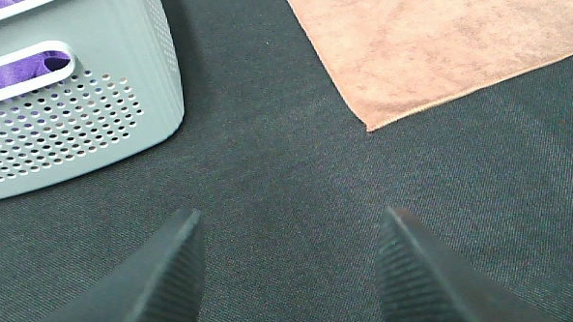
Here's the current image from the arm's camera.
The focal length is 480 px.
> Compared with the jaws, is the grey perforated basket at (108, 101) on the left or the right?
Left
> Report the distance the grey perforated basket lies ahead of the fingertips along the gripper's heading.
About 27 cm
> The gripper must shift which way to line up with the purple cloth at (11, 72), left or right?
Left
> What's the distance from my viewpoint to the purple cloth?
About 35 cm
